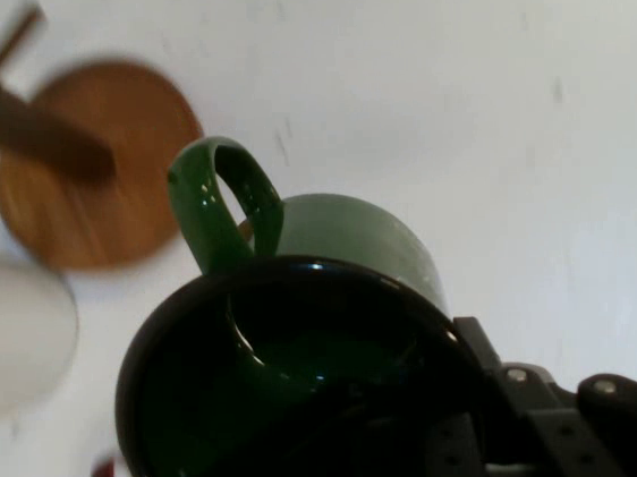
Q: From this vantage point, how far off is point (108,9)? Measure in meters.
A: It's 0.48 m away.
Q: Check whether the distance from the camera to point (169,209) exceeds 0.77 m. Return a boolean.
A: False
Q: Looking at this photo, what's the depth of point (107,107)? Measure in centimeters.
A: Roughly 44 cm from the viewpoint.
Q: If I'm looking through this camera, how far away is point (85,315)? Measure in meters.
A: That's 0.44 m.
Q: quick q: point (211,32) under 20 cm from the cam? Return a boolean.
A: False
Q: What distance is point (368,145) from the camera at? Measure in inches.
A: Estimated at 16 in.
